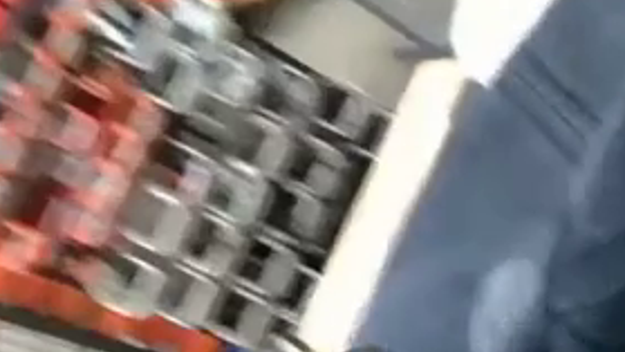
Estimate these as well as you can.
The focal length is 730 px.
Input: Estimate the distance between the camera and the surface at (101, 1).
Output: 1.99 m.
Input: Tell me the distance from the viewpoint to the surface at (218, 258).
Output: 2.12 m.
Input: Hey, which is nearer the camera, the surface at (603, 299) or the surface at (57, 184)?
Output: The surface at (603, 299).
